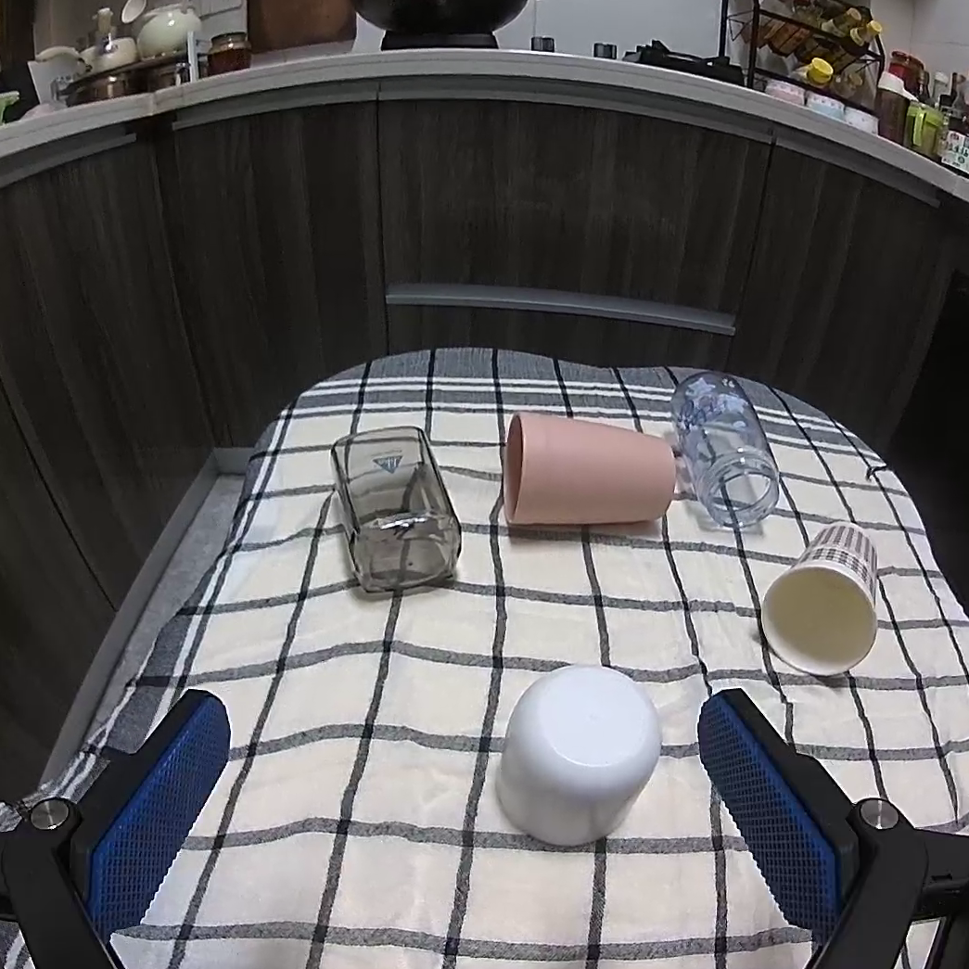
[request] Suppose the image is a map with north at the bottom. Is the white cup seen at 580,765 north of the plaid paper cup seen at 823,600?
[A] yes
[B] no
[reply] [A]
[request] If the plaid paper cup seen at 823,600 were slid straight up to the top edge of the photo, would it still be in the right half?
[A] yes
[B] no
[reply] [A]
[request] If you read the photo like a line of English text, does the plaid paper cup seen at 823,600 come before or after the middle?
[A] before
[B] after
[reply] [B]
